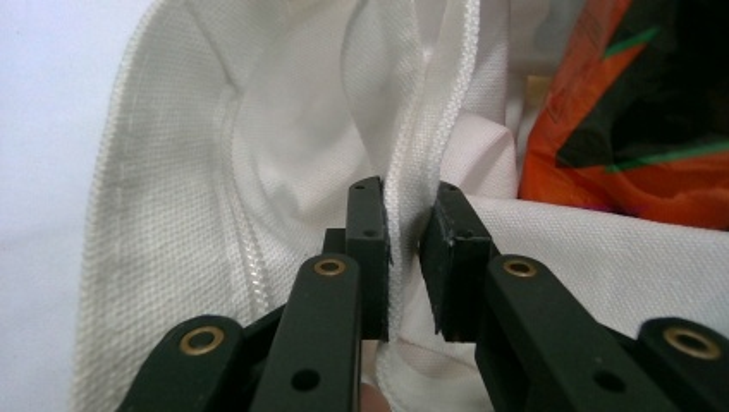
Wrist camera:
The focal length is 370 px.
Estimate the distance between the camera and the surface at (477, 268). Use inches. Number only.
3.1

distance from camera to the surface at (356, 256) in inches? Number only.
3.1

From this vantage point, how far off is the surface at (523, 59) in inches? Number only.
7.3

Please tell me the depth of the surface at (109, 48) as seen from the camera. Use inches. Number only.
7.3

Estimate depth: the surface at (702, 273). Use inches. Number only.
4.6

